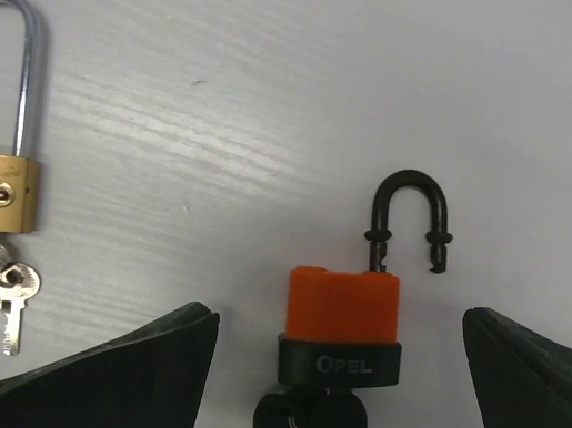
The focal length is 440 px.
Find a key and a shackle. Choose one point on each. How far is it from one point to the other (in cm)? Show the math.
Key: at (19, 279), depth ≈ 15.5 cm
Shackle: at (419, 180), depth ≈ 17.5 cm
Gap in the image plane ≈ 15.2 cm
Depth gap = 17.5 − 15.5 = 2.0 cm
Distance = √(gap in the image plane² + depth gap²) = √(15.2² + 2.0²) = 15.3 cm
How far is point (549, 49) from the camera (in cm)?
18.8
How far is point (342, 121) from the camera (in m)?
0.173
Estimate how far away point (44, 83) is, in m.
0.152
